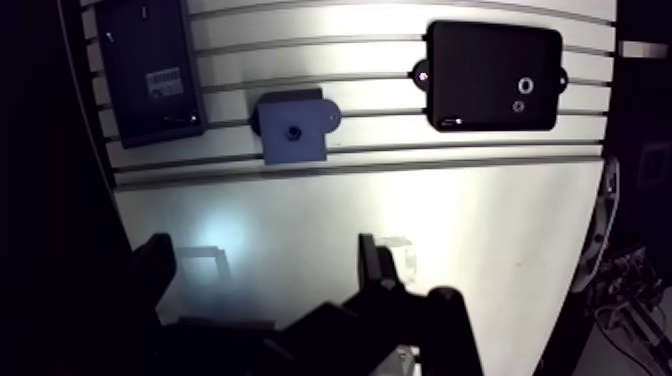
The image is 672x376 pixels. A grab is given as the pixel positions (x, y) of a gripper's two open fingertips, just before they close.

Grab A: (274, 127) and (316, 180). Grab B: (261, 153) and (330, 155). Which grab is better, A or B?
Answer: B

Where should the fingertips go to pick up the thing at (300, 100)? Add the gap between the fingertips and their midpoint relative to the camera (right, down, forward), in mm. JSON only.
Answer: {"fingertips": [[258, 128], [331, 121]], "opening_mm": 90, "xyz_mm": [-45, -89, 459]}

